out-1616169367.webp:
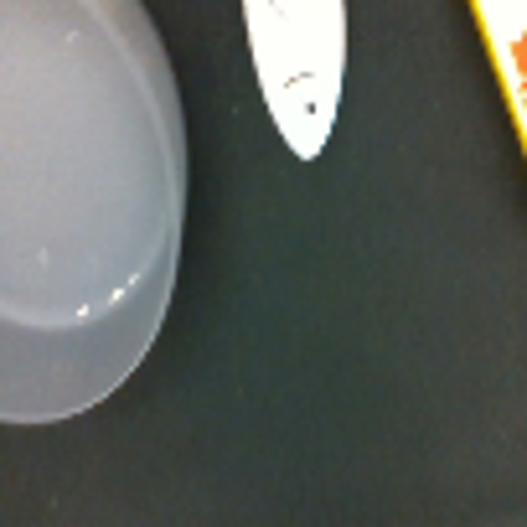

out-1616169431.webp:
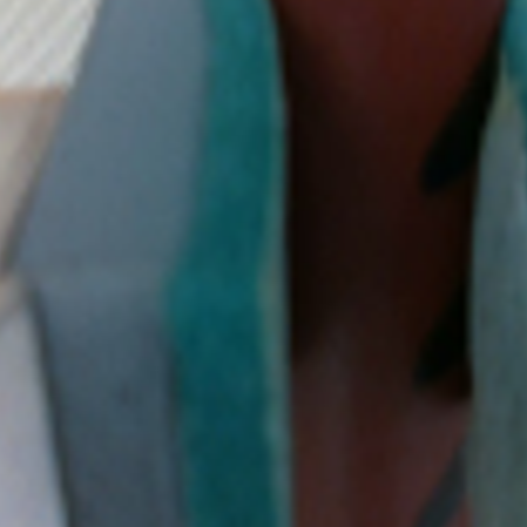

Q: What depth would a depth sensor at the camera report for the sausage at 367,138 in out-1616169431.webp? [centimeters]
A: 7.7
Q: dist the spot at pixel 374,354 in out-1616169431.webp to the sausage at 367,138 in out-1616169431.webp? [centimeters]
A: 1.8
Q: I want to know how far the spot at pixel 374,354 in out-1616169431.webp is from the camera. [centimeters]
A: 8.5
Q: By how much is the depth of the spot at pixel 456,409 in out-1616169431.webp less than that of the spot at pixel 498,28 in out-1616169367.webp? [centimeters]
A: 11.4
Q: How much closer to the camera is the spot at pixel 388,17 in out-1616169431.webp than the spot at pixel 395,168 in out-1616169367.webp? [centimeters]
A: 16.2
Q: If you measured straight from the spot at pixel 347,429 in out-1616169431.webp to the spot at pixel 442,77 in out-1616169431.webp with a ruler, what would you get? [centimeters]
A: 3.0
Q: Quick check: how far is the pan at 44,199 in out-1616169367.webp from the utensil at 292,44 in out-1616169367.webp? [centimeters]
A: 11.0
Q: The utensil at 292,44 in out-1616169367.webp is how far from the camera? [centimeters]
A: 21.3
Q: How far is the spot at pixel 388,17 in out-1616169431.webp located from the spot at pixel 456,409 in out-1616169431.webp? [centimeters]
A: 3.5
